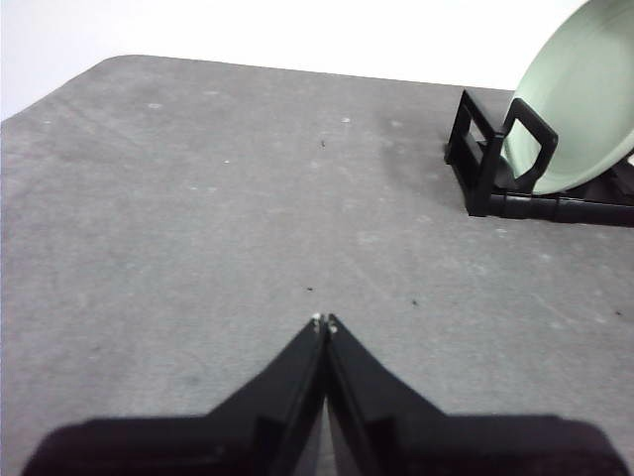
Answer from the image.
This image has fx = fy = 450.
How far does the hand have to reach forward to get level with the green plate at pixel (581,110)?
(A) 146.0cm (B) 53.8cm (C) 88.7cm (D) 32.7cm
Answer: (D) 32.7cm
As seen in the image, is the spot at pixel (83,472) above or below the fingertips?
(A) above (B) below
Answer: (B) below
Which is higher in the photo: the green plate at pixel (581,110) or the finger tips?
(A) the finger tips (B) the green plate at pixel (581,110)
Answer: (B) the green plate at pixel (581,110)
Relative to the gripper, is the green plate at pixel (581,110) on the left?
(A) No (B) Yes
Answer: (A) No
